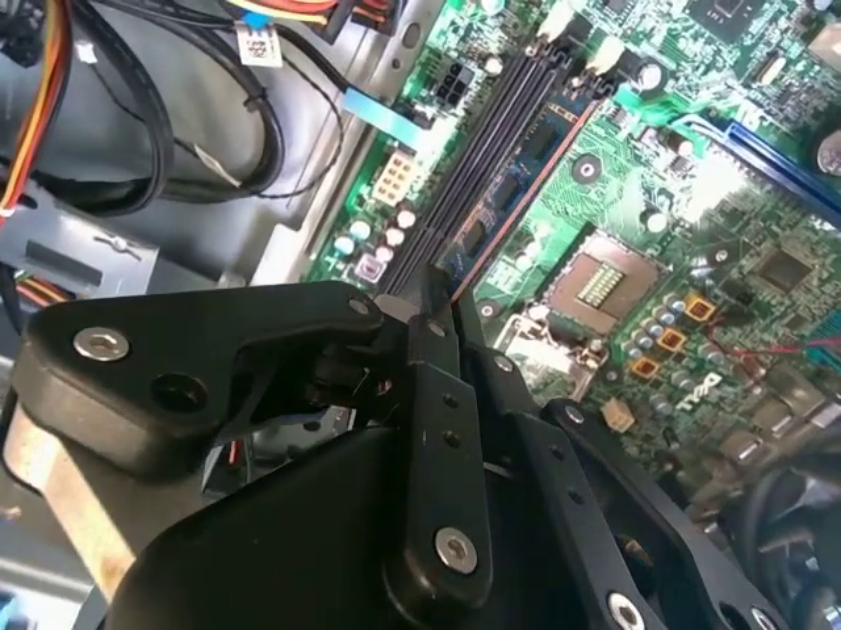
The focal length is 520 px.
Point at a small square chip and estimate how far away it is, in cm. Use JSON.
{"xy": [781, 269], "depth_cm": 22.7}
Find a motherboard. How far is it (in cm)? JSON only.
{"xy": [623, 176], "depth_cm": 21.0}
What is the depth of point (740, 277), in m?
0.232
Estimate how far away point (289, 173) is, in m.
0.224
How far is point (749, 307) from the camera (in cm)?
23.7
